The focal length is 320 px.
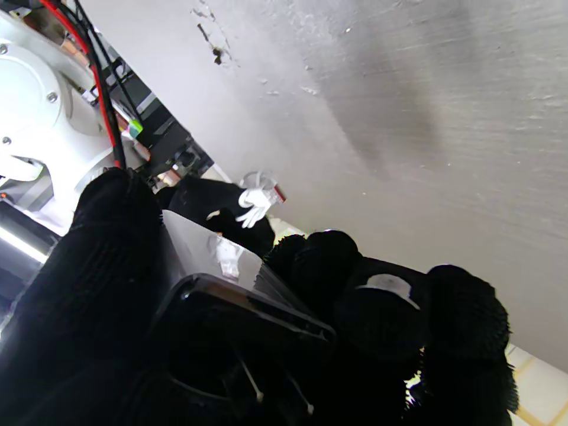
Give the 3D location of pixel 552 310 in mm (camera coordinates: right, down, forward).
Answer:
(238, 88, 304)

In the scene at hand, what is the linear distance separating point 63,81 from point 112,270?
0.770 feet

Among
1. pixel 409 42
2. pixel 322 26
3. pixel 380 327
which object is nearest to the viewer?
pixel 380 327

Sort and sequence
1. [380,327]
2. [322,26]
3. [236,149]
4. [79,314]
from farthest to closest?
1. [236,149]
2. [322,26]
3. [380,327]
4. [79,314]

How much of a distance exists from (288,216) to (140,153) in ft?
1.864

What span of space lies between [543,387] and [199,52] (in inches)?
22.62

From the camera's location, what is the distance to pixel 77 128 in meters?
0.234

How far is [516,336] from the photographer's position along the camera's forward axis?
397 mm

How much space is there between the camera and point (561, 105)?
0.548 feet

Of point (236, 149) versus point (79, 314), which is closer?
point (79, 314)

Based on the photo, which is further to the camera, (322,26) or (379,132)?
(379,132)

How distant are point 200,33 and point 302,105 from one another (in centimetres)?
15.7

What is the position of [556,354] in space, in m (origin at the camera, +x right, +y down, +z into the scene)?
(0.287, 0.150, 0.358)

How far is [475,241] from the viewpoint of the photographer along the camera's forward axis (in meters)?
0.308

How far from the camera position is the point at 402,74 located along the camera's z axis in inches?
8.74

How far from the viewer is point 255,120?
18.86 inches

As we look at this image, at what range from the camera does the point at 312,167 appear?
0.466 metres

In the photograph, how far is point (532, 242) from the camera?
254 mm

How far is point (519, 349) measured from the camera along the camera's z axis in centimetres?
41.5

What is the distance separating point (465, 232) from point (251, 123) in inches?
12.81

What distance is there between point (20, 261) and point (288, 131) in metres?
3.627

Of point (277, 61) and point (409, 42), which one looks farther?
point (277, 61)

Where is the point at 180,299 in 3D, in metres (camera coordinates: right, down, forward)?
(-0.022, 0.018, 0.066)
